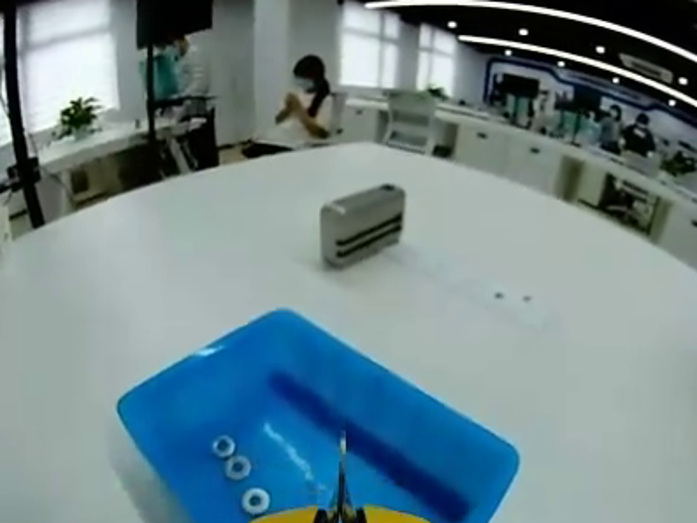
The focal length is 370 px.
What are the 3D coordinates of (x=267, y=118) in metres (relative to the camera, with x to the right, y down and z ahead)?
(-0.925, -1.729, 4.130)

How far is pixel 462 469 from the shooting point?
0.518 ft

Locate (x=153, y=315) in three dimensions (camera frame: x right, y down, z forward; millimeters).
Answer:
(-176, 43, 302)

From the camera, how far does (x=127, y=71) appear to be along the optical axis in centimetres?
334.8

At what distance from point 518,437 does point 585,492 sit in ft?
0.203

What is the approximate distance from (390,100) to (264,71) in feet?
6.117

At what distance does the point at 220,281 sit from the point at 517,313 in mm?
295

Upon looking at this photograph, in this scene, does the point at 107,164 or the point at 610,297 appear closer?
the point at 610,297

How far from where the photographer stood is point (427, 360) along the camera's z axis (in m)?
0.272

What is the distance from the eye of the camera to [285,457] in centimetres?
18.7

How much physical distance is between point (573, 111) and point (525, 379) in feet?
18.605

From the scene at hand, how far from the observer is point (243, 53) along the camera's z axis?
4.220 m

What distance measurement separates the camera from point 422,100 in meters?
2.686

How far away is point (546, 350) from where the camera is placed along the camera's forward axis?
0.290 meters

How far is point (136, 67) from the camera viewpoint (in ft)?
11.166

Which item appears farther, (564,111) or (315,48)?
(564,111)

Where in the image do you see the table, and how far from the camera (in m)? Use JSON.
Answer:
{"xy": [613, 406], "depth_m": 0.230}

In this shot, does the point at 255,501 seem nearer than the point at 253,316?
Yes

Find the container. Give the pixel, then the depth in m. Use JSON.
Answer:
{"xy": [385, 441], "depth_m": 0.190}

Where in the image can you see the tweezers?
[343,483]
